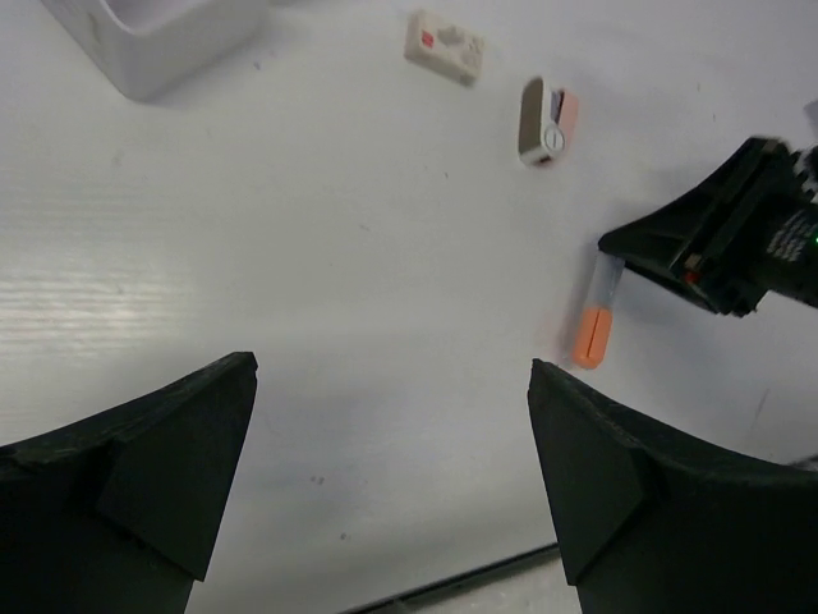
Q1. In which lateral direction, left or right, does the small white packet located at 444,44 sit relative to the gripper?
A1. right

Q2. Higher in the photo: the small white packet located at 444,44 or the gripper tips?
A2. the small white packet located at 444,44

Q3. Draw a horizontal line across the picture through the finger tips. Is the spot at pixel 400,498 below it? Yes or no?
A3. yes

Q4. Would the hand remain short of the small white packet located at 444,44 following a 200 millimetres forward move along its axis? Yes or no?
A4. yes

